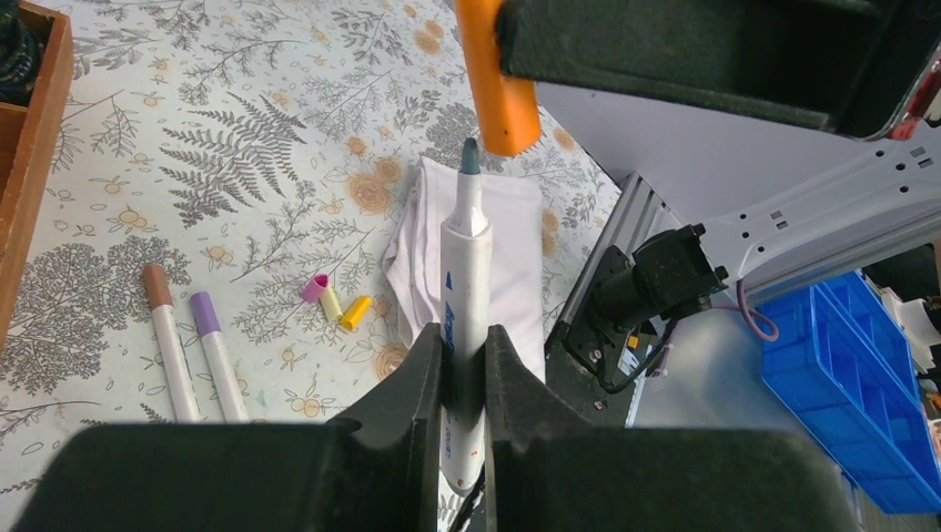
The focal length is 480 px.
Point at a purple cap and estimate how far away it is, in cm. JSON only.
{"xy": [201, 302], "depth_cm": 32.4}
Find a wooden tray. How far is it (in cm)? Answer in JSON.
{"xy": [30, 122], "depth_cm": 27.7}
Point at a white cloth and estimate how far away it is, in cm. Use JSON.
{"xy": [511, 194], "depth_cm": 51.8}
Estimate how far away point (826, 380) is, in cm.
66.4
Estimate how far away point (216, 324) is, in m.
0.323
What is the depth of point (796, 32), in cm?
10.2
